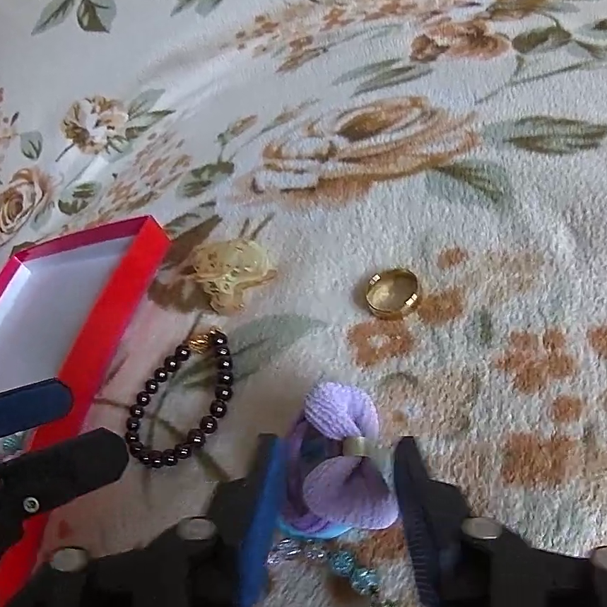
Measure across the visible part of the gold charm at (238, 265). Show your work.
Real span ~ 3.7 cm
Edges: (203, 290), (263, 248)
Span in the image = sqrt((263 - 203)**2 + (290 - 248)**2) = 73 px
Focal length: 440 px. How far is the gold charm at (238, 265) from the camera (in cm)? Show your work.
Distance from the camera = focal length * real span / span in the image = 440 * 3.7 / 73 = 22.3 cm
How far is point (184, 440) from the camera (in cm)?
17.7
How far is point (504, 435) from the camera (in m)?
0.124
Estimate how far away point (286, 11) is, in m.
0.373
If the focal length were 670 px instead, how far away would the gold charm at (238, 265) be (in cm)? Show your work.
Distance from the camera = focal length * real span / span in the image = 670 * 3.7 / 73 = 34.0 cm
